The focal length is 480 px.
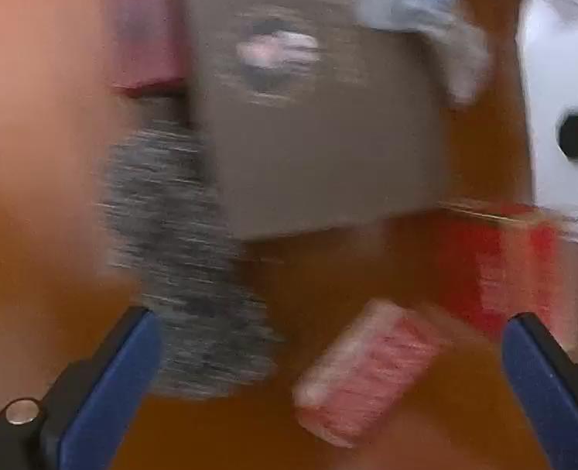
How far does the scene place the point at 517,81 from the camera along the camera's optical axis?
0.225 meters

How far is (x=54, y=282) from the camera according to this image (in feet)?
0.711

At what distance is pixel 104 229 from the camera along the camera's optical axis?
216 mm

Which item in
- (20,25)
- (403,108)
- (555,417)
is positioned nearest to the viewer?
(555,417)

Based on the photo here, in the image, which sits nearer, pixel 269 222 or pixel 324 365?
pixel 269 222

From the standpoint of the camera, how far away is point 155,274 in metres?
0.202

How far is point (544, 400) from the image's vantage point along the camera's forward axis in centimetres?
8.7

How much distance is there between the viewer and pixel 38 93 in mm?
203

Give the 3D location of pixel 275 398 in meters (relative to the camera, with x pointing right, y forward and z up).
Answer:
(-0.008, 0.234, -0.084)

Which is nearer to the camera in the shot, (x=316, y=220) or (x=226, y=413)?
(x=316, y=220)

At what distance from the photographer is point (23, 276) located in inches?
8.45

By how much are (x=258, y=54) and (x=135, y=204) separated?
0.080 meters

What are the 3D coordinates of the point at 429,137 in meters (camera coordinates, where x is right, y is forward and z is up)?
(0.054, 0.176, 0.037)

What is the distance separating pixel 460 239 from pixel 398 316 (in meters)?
0.053

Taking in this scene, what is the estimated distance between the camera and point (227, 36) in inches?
6.51

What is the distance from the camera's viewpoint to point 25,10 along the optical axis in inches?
7.73

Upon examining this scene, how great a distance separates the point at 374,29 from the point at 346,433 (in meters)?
0.200

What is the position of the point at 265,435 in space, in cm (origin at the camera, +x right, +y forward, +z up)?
(-1.4, 23.7, -10.6)

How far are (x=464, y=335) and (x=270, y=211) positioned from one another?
134 mm

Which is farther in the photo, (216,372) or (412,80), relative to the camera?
(216,372)

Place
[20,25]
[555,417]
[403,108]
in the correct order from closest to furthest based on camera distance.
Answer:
[555,417] < [403,108] < [20,25]

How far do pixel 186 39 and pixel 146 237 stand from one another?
8.4 centimetres
